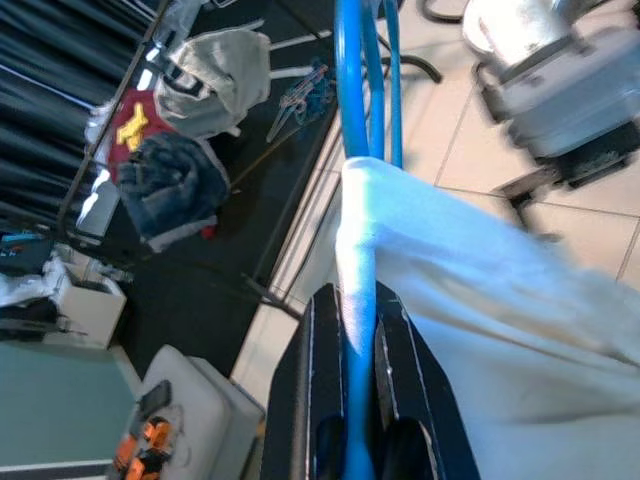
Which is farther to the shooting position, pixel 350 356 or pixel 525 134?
pixel 525 134

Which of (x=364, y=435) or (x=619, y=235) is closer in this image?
(x=364, y=435)

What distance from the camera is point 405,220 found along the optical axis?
10.2cm

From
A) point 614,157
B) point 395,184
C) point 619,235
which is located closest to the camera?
point 395,184

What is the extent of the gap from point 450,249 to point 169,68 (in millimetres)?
1109

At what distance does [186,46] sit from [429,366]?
3.531 feet

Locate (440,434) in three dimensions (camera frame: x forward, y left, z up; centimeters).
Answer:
(6.4, -1.9, -3.1)

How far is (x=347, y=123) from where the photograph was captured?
0.094 meters

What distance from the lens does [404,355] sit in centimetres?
7.5

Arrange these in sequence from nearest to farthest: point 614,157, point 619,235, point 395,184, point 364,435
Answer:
point 364,435
point 395,184
point 614,157
point 619,235

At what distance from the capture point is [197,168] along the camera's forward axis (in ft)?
3.344

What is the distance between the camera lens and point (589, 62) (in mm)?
210

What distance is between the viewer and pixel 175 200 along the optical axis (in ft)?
3.165

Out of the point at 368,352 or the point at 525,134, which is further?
the point at 525,134

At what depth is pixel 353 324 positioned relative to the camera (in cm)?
8.1

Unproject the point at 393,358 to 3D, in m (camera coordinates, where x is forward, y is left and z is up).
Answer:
(0.074, -0.013, -0.022)

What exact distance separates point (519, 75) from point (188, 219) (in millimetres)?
862

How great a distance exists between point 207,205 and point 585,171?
0.888 m

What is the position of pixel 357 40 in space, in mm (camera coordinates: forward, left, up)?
(95, -8, 46)

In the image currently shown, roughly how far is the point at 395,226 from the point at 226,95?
1.009 m

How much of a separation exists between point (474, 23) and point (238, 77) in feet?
2.798

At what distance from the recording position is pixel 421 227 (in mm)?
108

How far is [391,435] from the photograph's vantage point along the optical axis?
0.067 m
